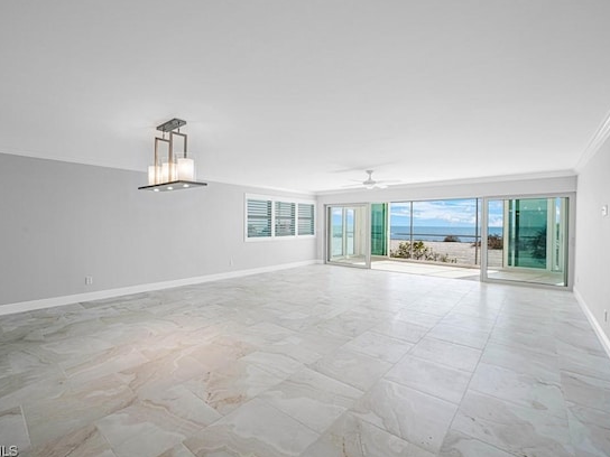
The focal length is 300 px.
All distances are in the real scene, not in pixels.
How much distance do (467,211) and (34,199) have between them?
13.4 meters

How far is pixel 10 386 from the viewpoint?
8.02ft

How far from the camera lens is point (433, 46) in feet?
6.18

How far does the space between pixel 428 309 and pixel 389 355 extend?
199cm

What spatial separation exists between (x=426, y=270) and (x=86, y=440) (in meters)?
8.79

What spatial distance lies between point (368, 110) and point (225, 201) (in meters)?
5.01

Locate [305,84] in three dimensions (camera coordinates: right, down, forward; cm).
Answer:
(0, -115, 240)

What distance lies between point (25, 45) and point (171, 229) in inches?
180

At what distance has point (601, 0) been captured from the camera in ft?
4.92

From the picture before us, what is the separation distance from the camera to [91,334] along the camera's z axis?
3.57 metres

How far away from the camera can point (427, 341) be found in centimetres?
349

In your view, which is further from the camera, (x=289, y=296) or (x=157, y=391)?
(x=289, y=296)

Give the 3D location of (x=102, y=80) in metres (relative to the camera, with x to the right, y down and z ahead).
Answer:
(-1.56, -1.15, 2.28)

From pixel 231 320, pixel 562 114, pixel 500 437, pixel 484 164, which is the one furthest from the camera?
pixel 484 164

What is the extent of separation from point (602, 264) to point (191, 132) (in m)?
5.10

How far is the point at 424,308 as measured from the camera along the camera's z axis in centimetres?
484

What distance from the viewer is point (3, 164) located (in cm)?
423

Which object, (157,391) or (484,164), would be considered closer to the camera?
(157,391)

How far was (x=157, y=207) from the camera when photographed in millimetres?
5915

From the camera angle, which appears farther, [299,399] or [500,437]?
[299,399]

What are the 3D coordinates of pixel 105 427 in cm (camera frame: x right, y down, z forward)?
(-132, 131, 198)

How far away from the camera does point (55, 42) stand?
1.81m

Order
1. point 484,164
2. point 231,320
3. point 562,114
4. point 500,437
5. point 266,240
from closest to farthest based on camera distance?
1. point 500,437
2. point 562,114
3. point 231,320
4. point 484,164
5. point 266,240
